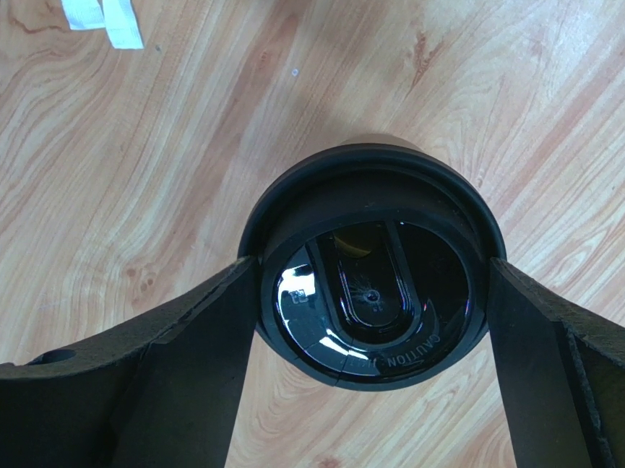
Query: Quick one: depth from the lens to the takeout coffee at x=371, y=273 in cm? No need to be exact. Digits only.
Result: 14
